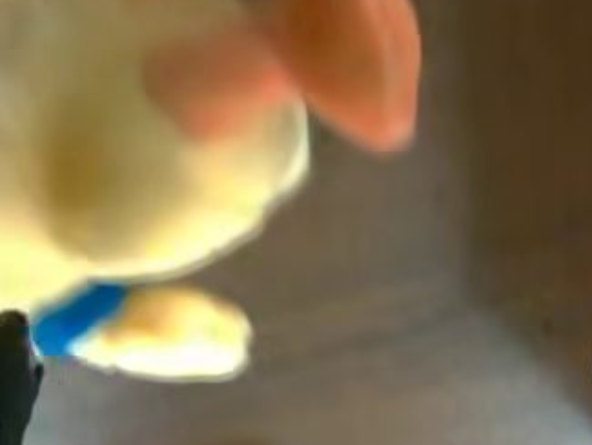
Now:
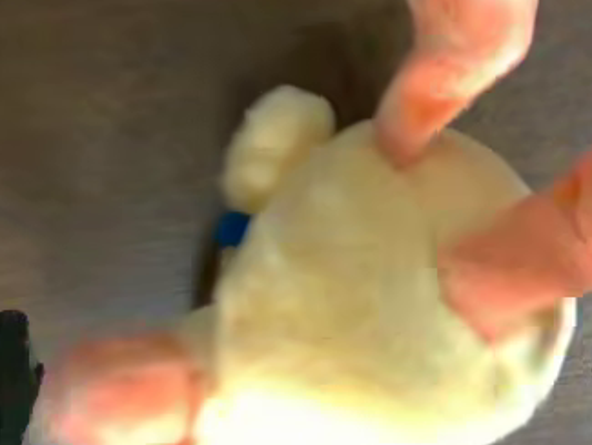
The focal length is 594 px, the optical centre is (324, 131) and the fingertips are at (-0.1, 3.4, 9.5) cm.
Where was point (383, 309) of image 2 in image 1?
[83, 102]
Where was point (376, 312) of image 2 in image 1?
[76, 106]
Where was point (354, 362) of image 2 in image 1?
[60, 155]
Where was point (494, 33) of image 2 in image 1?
out of view
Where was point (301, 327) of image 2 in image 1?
[12, 136]
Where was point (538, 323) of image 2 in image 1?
[258, 130]
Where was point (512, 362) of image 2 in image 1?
[229, 162]
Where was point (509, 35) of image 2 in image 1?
out of view
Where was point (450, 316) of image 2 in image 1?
[154, 114]
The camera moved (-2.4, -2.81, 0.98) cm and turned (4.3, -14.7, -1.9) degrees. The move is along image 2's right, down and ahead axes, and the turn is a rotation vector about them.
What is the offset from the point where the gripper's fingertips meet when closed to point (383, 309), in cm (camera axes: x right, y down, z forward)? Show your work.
Same point in image 1: (83, 102)
Lens distortion: small
Without the rotation = (83, 102) rotated by (-4.3, 14.7, 1.9) degrees = (248, 142)
Shift in y = 142 - 309 = -167 px
Pixels from centre = 142 - 131 = 11 px
Depth = (focal length · move down - pixels from centre · move ahead) / shift = (594 · (-2.81) - 11 · 0.98) / (-167) = (-1669.14 - 10.78) / (-167) = -1679.92 / (-167) = 10.1 cm
Right of the camera = (x - centre x) · depth / focal length = (383 - 324) · 10.1 / 594 = 1.0 cm
Down from the camera = (y - centre y) · depth / focal length = (309 - 131) · 10.1 / 594 = 3.0 cm
Offset = (right, down, depth) - fingertips = (1.0, 3.0, 10.1) - (-0.1, 3.4, 9.5) = (1.1, -0.4, 0.6) cm
Would the fingertips close on that exact spot? maybe
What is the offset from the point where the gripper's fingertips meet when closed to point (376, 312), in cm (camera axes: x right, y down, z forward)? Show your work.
Same point in image 1: (76, 106)
Lens distortion: small
Without the rotation = (76, 106) rotated by (-4.3, 14.7, 1.9) degrees = (241, 146)
Shift in y = 146 - 312 = -166 px
Pixels from centre = 146 - 131 = 15 px
Depth = (focal length · move down - pixels from centre · move ahead) / shift = (594 · (-2.81) - 15 · 0.98) / (-166) = (-1669.14 - 14.7) / (-166) = -1683.84 / (-166) = 10.1 cm
Right of the camera = (x - centre x) · depth / focal length = (376 - 324) · 10.1 / 594 = 0.9 cm
Down from the camera = (y - centre y) · depth / focal length = (312 - 131) · 10.1 / 594 = 3.1 cm
Offset = (right, down, depth) - fingertips = (0.9, 3.1, 10.1) - (-0.1, 3.4, 9.5) = (1.0, -0.3, 0.6) cm
Would the fingertips close on that exact spot? maybe
